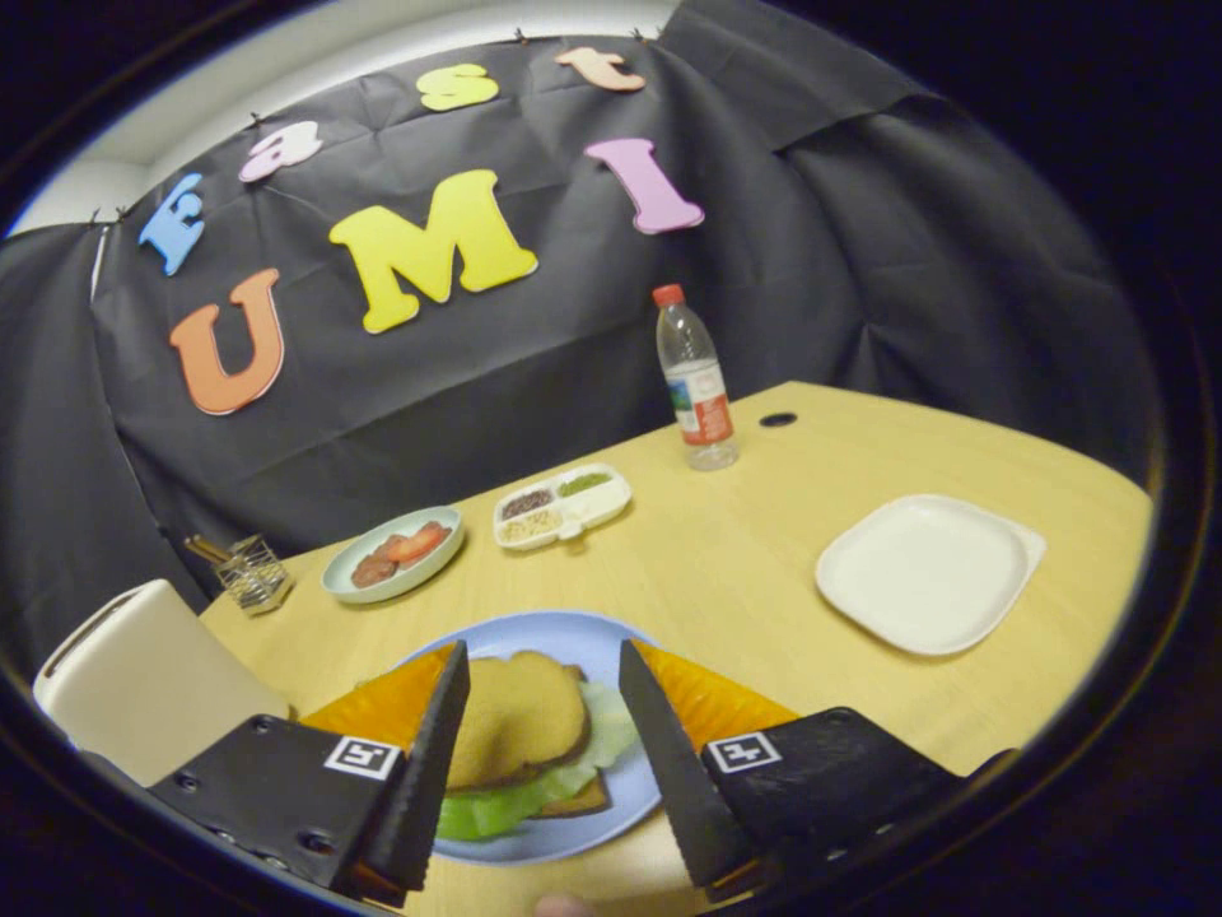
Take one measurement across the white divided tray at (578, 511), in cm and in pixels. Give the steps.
True size ~ 17.0 cm
Edge pixels: (493, 530), (628, 484)
Apparent size = sqrt((628 - 493)**2 + (530 - 484)**2) = 143 px
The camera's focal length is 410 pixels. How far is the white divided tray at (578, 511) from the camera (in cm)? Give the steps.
Depth = focal length * true size / apparent size = 410 * 17.0 / 143 = 48.7 cm
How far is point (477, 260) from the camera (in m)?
0.69
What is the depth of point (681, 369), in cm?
41.1
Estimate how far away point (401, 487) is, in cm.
76.2
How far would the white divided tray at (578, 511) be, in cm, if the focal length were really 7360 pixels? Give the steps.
Depth = focal length * true size / apparent size = 7360 * 17.0 / 143 = 875.0 cm
